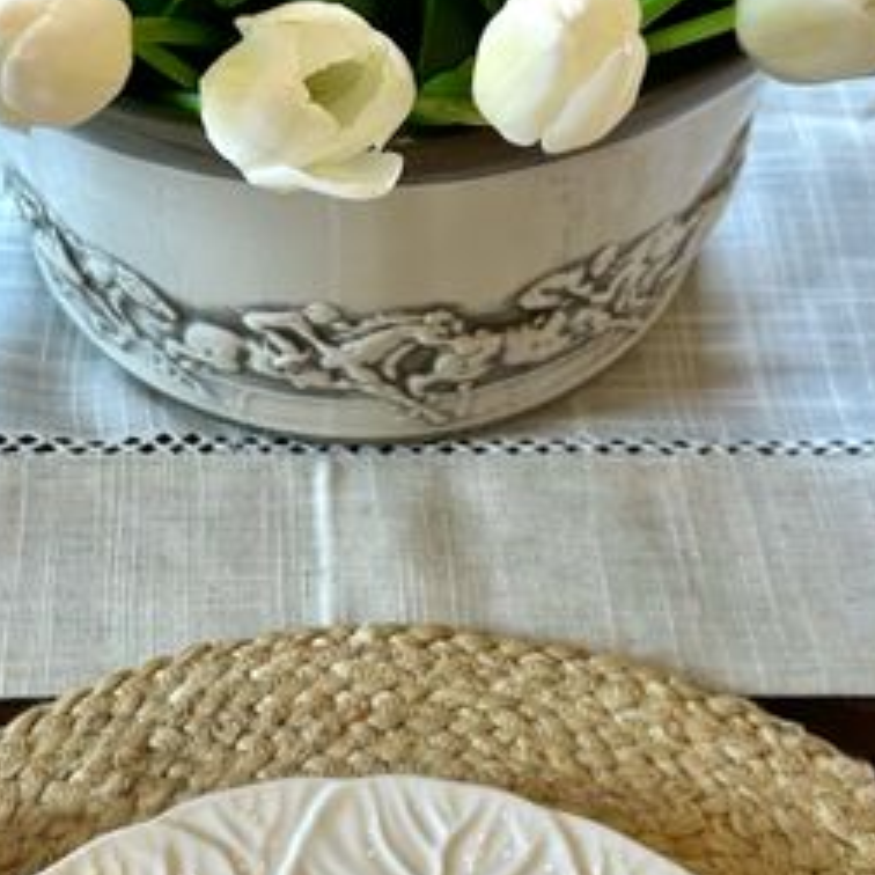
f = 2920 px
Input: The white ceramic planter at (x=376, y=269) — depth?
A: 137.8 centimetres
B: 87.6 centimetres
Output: B
